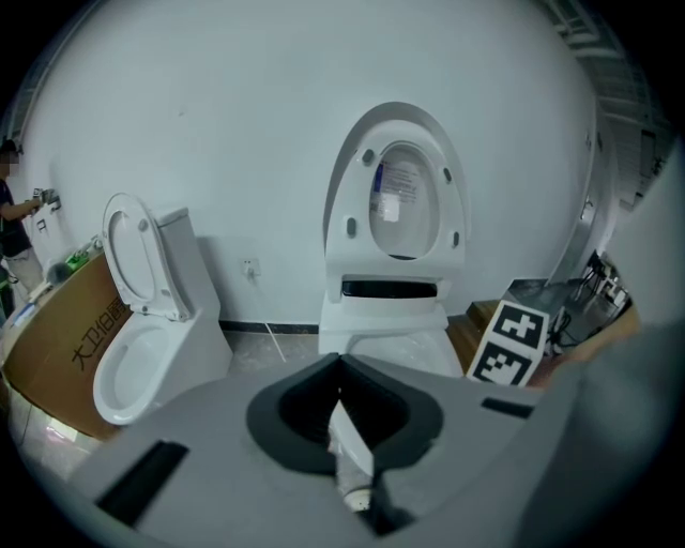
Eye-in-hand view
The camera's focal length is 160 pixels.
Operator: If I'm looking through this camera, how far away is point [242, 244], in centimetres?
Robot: 55.5 cm
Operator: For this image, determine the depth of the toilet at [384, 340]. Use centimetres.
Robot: 53.8 cm
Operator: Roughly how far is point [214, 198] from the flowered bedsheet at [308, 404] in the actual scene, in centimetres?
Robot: The camera can't see the flowered bedsheet from here.
